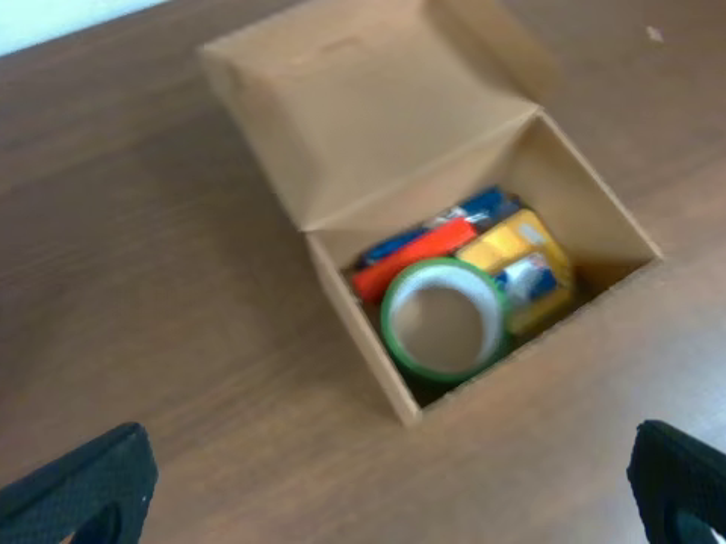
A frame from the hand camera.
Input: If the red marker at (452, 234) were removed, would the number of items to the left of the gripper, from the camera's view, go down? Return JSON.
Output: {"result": "no"}
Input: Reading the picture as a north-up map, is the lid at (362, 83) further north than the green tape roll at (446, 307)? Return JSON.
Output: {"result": "yes"}
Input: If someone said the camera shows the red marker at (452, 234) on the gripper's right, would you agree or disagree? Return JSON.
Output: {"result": "agree"}
